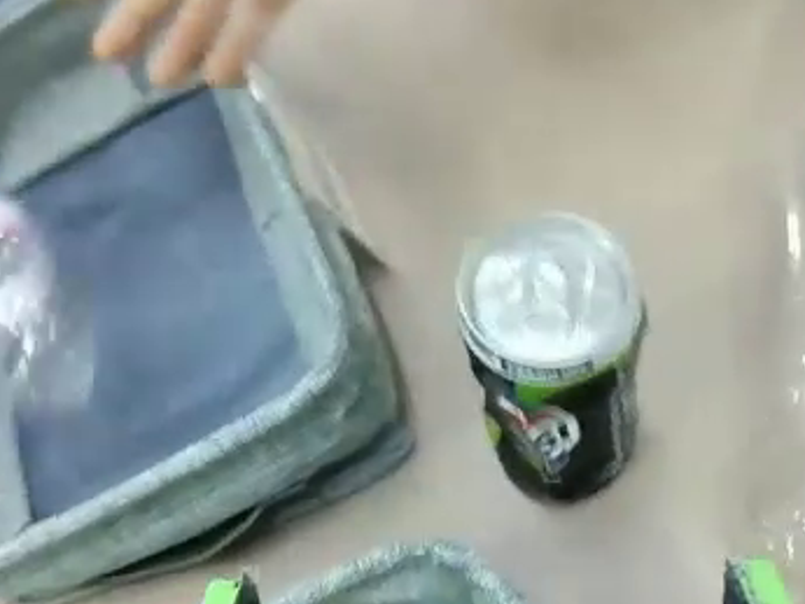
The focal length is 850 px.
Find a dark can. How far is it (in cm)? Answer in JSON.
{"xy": [551, 313], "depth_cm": 25.0}
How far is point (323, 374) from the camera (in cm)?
28.4
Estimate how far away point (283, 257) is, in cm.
39.8
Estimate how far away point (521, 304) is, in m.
0.252
